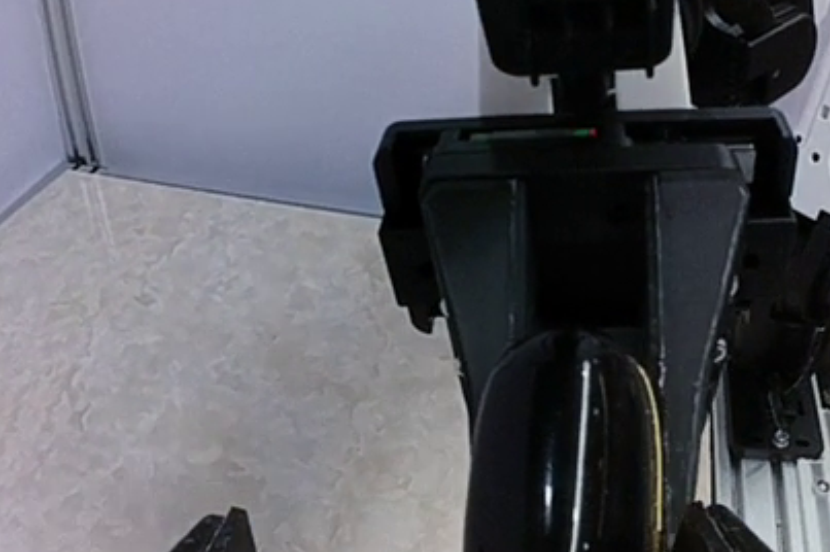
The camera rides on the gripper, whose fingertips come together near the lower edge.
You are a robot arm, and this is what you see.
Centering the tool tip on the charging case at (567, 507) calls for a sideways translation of 0.5 in to the right.
